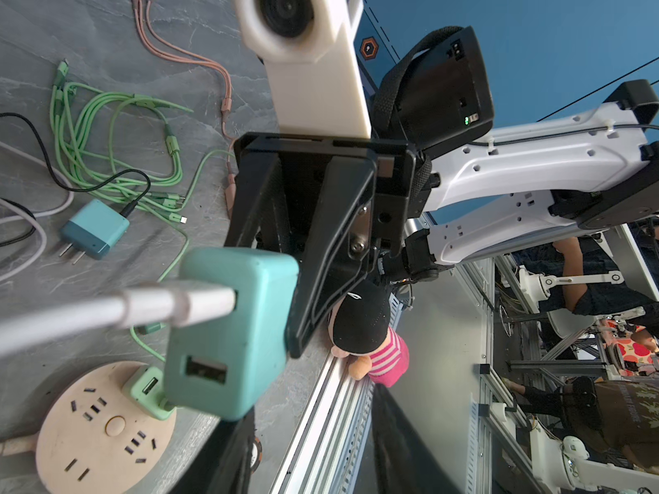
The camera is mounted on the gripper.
| estimated depth of pixel 230,120 | 449 mm |
| pixel 455,429–pixel 230,373 distance | 770 mm |
| far object pixel 455,429 vs pixel 330,104 | pixel 455,429 |
| less depth (pixel 440,246 vs pixel 230,373) | pixel 230,373 |
